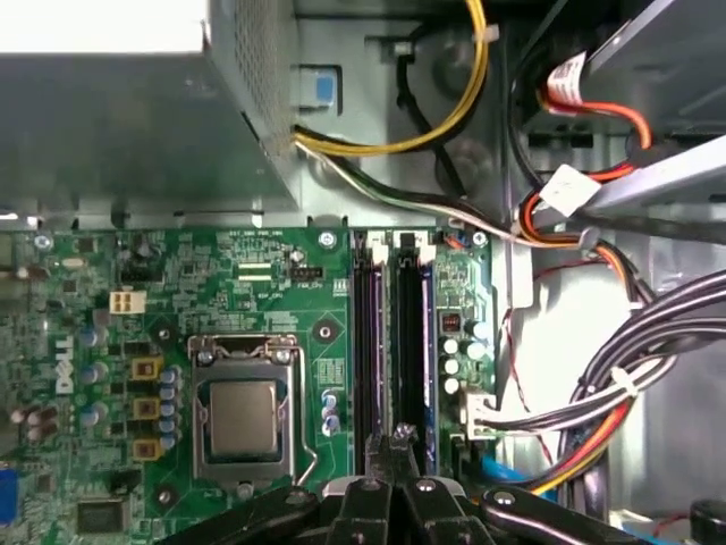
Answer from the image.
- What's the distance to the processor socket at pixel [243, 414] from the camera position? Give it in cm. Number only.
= 20.4
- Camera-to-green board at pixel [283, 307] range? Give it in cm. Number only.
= 21.2
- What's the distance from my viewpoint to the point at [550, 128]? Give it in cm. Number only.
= 21.7
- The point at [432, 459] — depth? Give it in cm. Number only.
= 19.6
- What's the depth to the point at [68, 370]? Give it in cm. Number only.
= 20.7
